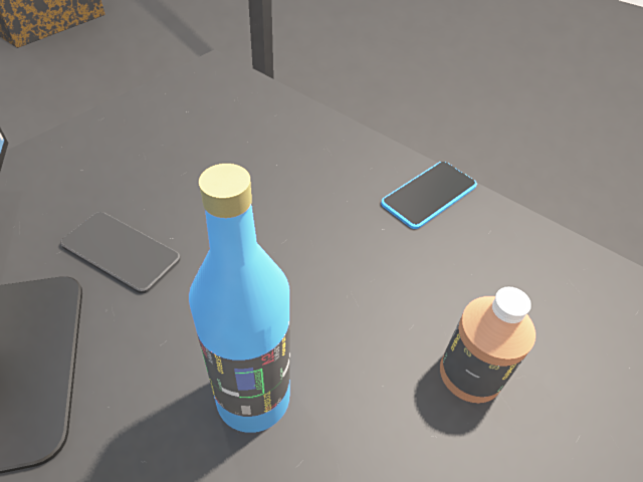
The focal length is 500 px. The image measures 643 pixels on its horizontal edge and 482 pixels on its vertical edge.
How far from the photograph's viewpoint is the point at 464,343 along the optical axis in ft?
1.579

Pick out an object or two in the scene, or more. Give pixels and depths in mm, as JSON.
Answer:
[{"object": "bottle", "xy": [488, 345], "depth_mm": 460}, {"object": "phone", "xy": [121, 251], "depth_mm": 633}]

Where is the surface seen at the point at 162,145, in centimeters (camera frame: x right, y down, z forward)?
(-24.9, -15.0, 78.7)

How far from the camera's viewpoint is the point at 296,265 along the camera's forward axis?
0.642 m

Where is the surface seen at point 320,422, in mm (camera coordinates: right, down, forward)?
(-1, 184, 510)

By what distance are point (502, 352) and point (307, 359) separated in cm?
20.7

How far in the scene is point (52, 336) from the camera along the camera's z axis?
1.800 ft

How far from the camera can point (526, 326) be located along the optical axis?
1.517 ft

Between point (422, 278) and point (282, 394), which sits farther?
point (422, 278)

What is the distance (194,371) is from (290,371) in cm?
10.3

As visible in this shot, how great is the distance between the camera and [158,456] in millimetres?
482

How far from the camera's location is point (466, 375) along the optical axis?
0.501 meters

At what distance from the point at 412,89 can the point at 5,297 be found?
6.244ft

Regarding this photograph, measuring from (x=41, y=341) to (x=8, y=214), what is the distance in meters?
0.229

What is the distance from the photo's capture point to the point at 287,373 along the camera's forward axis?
465 millimetres

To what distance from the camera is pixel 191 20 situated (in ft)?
8.177

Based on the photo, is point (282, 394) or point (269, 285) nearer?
point (269, 285)
